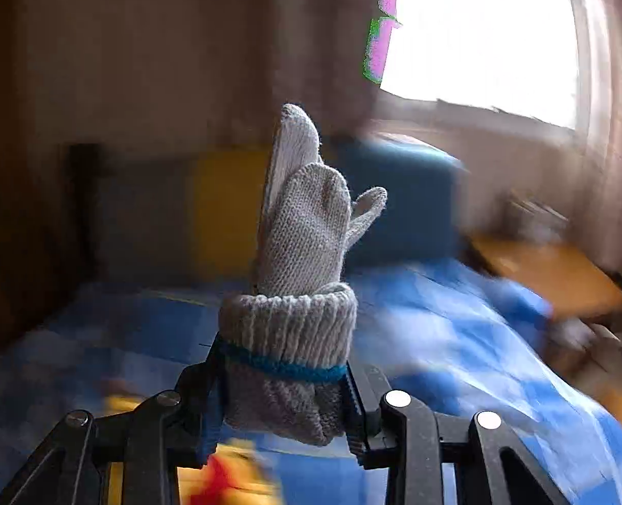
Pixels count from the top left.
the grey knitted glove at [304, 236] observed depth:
9.2 centimeters
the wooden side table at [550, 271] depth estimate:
85.8 centimeters
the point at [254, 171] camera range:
82.4 centimeters
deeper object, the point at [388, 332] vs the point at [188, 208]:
the point at [188, 208]
